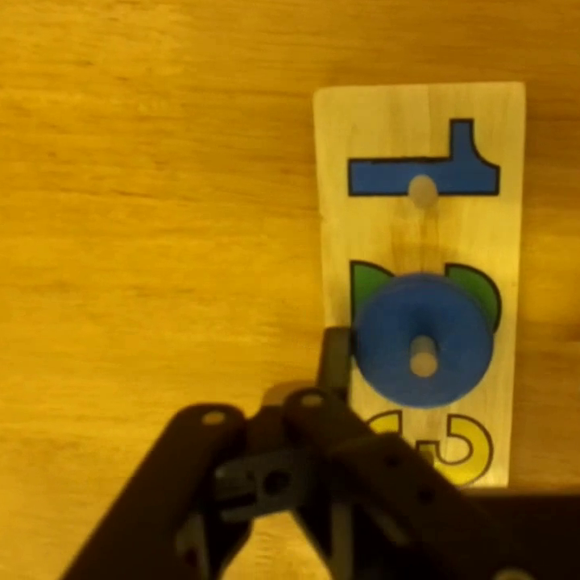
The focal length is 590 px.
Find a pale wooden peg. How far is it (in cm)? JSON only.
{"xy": [424, 359], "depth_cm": 15.3}
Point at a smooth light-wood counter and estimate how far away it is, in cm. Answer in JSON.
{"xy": [97, 242], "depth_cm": 17.8}
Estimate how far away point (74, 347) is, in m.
0.189
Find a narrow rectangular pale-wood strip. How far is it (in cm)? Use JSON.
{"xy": [419, 105], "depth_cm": 16.0}
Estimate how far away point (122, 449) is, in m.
0.199
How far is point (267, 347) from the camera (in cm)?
18.5
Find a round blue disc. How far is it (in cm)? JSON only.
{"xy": [460, 345], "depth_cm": 16.0}
